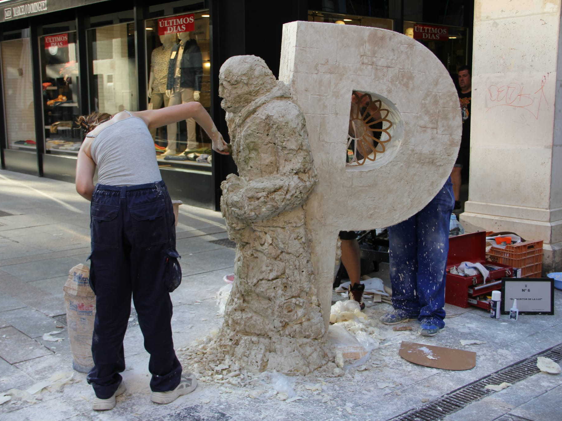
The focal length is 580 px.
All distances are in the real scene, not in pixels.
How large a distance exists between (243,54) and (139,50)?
2765 millimetres

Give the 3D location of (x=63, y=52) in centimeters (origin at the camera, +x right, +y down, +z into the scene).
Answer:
(-460, -333, 1214)

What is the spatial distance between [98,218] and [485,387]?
99.1 inches

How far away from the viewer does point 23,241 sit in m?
7.14

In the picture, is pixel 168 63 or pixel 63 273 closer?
pixel 63 273

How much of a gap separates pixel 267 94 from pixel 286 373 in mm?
1730

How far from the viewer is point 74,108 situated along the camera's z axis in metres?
12.2

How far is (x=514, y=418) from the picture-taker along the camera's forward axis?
319 centimetres

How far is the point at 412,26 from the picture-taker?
10108 mm

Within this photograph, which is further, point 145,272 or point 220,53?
point 220,53

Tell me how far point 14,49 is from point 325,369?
1274cm

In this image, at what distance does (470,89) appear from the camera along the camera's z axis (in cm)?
834

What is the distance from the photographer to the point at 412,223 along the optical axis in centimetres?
459

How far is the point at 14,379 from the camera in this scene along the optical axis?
3.56 m

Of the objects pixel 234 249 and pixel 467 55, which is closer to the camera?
pixel 234 249

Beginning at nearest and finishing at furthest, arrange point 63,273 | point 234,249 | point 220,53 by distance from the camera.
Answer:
point 63,273
point 234,249
point 220,53

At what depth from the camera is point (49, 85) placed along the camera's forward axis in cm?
1267

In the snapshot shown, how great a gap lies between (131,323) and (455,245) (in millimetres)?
2977

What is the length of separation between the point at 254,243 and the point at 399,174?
111 cm

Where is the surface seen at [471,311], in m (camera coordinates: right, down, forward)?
(1.61, 0.86, 4.90)

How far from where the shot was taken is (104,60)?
36.7 feet

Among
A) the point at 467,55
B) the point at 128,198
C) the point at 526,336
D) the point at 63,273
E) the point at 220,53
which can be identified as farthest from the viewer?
the point at 467,55

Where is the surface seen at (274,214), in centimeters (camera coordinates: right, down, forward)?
(-4, 2, 358)
